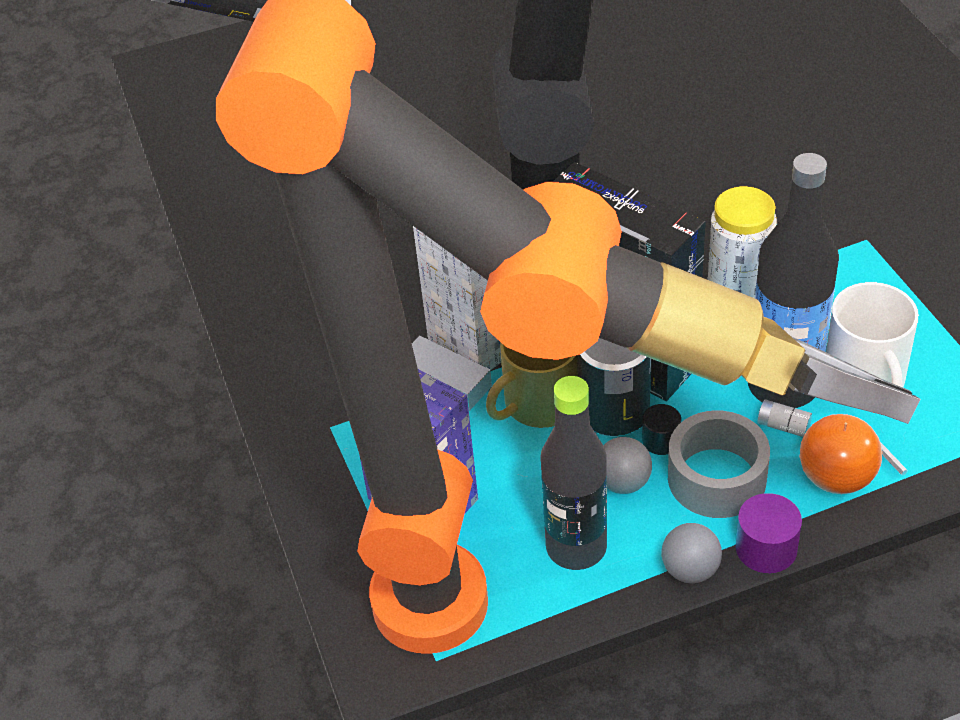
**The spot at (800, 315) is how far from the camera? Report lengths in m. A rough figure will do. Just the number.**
1.5

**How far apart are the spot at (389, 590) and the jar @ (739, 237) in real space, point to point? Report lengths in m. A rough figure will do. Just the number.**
0.5

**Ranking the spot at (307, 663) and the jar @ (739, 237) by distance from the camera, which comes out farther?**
spot at (307, 663)

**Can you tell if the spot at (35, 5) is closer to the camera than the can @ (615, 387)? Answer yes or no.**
no

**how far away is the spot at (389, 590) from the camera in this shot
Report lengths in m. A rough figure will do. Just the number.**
1.4

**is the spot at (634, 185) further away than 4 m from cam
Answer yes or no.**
no

